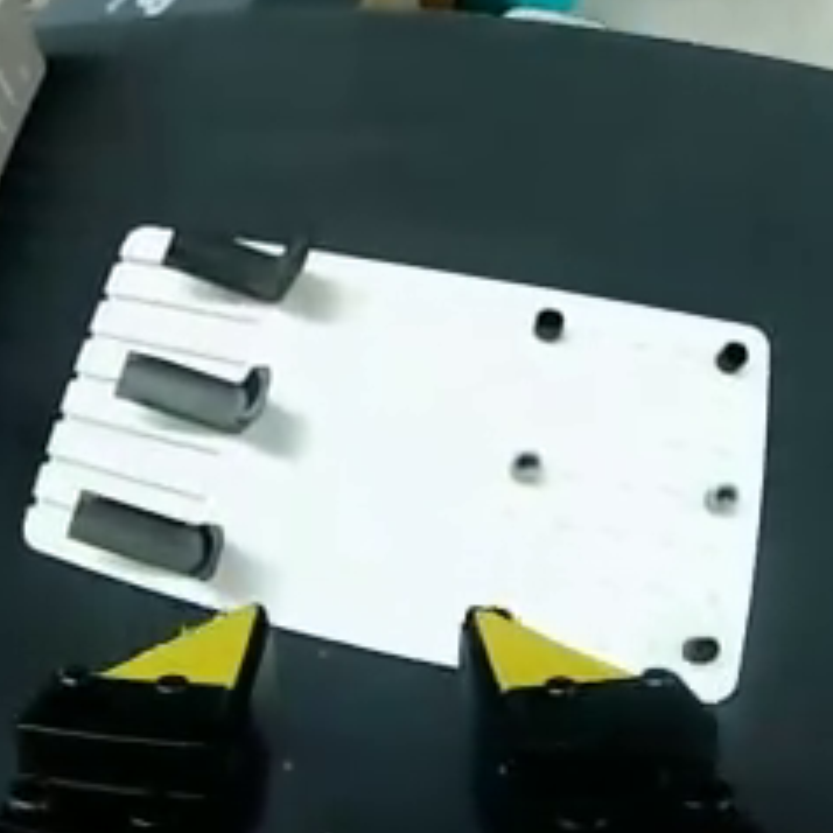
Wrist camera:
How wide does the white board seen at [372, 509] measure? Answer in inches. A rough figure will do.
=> 6 inches
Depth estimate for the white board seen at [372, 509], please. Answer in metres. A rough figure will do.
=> 0.28 metres
